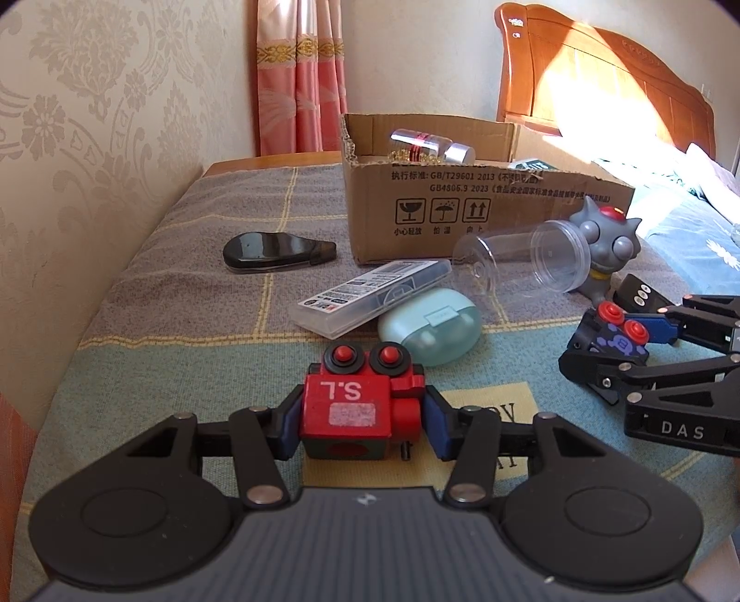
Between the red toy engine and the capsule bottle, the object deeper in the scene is the capsule bottle.
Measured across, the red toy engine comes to 4.7 cm.
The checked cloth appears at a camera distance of 19.2 cm.
